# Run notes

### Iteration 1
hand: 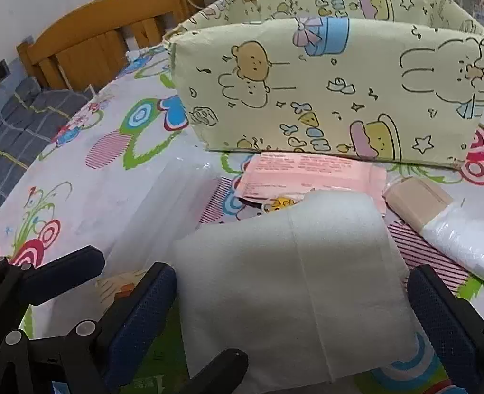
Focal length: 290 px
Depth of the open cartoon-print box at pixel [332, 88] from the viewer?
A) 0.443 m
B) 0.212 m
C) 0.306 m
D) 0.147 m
D

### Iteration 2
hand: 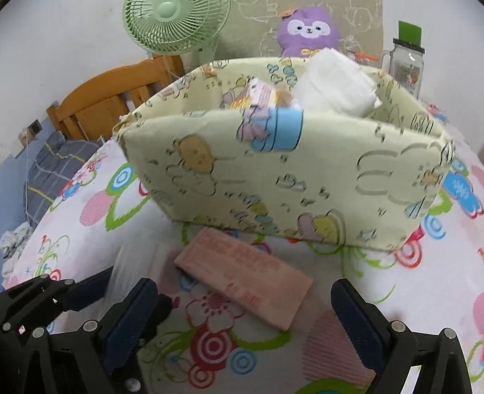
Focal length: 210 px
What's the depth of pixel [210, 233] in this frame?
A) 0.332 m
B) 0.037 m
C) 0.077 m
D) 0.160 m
D
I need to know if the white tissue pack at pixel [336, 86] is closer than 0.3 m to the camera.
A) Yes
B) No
A
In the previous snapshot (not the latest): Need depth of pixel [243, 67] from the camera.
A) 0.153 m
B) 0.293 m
A
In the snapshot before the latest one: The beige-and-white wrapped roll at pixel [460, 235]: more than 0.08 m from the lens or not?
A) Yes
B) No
A
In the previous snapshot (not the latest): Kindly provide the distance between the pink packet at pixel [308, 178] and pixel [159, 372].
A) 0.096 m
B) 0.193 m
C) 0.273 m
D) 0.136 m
D
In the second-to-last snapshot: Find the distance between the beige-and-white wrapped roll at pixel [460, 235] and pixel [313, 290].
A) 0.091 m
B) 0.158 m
A
